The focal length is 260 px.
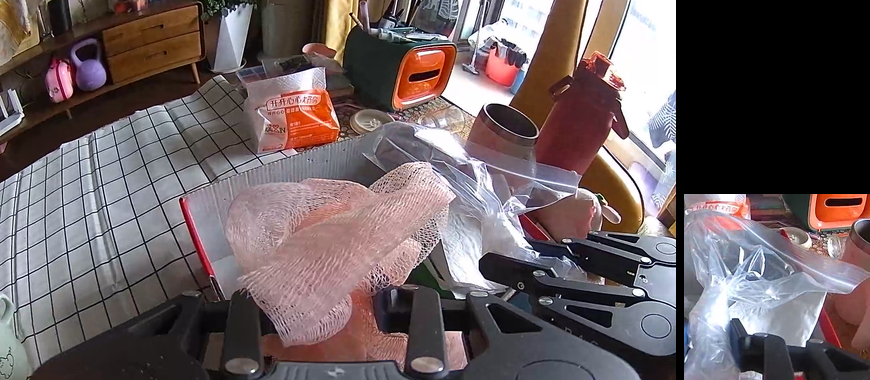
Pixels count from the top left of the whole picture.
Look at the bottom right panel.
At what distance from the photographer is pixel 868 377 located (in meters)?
0.075

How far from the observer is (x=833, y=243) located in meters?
0.484

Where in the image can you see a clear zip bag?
[749,264]

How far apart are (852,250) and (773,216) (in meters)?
0.296

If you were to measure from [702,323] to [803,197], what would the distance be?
1.334 feet

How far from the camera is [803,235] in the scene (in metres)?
0.505

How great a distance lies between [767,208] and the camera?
0.540 metres

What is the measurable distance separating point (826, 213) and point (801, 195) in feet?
0.204

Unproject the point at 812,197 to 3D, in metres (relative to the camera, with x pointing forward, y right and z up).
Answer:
(0.457, 0.072, 0.164)

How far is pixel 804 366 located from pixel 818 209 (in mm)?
429

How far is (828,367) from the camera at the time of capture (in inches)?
3.26

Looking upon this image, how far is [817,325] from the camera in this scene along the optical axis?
0.221 m

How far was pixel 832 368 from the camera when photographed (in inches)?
3.23

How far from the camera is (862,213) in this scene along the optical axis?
0.527 meters

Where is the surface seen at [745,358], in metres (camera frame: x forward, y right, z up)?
(0.109, -0.013, -0.031)
